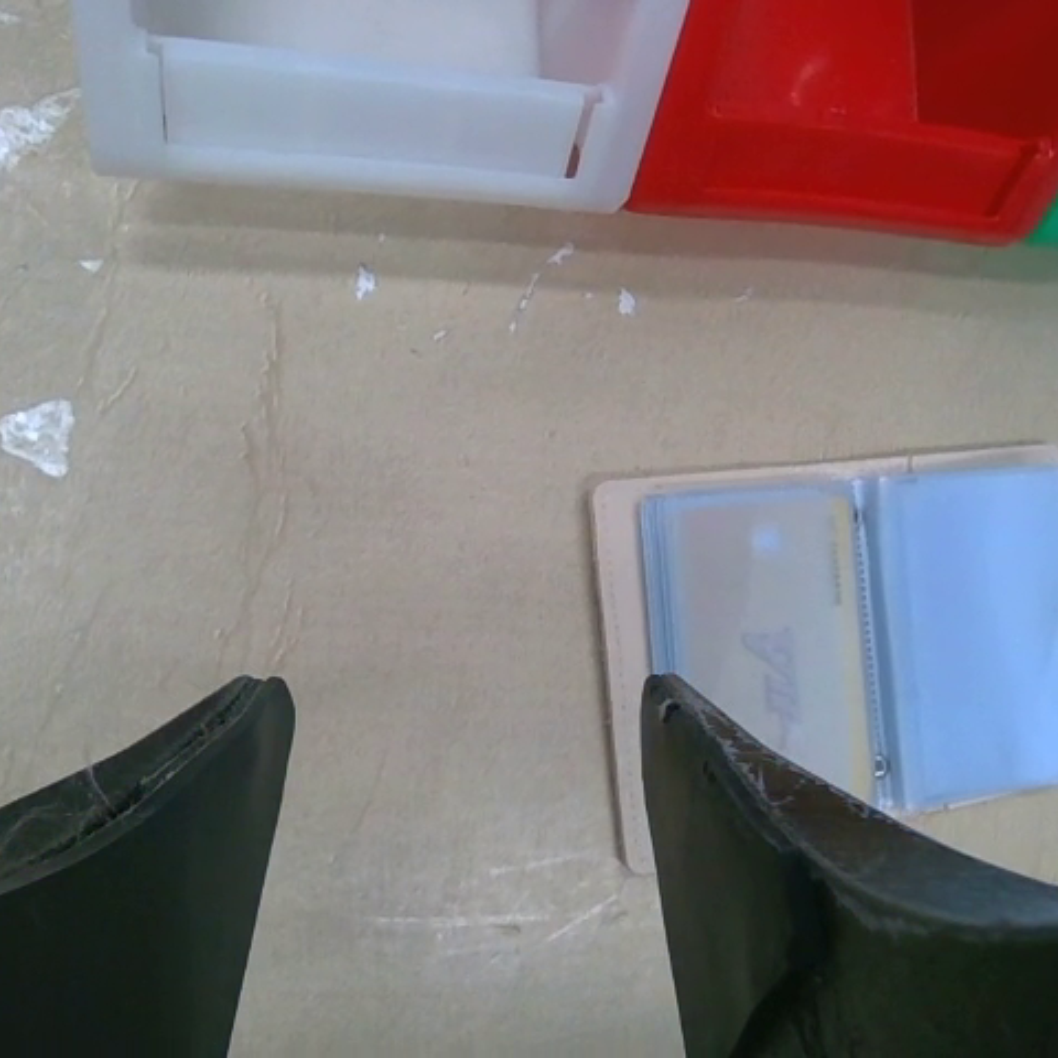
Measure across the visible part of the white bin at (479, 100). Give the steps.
Real span ~ 11.8 cm
Opposite edges: (84, 105), (655, 105)
Span in pixels = 655 - 84 = 571 px
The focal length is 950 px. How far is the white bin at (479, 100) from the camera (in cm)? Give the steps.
Distance = focal length * real span / span in pixels = 950 * 11.8 / 571 = 19.6 cm
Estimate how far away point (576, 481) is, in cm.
25.1
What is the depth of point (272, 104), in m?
0.193
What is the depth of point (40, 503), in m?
0.214
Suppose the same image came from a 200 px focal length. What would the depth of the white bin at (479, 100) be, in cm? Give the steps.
Distance = focal length * real span / span in pixels = 200 * 11.8 / 571 = 4.1 cm
